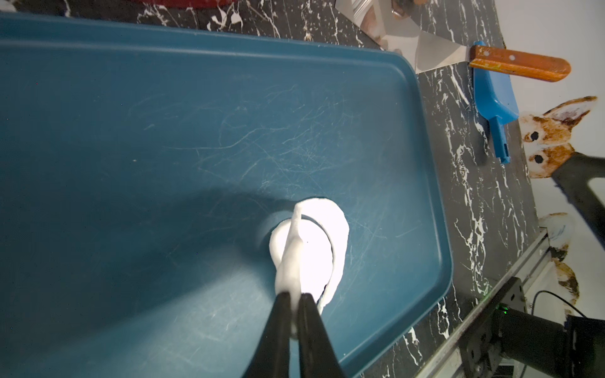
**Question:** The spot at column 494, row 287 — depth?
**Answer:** 13 inches

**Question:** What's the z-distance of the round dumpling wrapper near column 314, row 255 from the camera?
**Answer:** 7 inches

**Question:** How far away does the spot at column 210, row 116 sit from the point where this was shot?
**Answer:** 6 inches

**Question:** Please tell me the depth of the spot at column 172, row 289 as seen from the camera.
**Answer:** 5 inches

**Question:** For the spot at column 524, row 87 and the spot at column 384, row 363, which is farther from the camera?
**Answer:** the spot at column 524, row 87

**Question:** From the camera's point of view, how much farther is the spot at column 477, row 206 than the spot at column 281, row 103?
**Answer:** 6 inches

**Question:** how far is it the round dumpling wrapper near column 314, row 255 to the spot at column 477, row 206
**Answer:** 12 inches

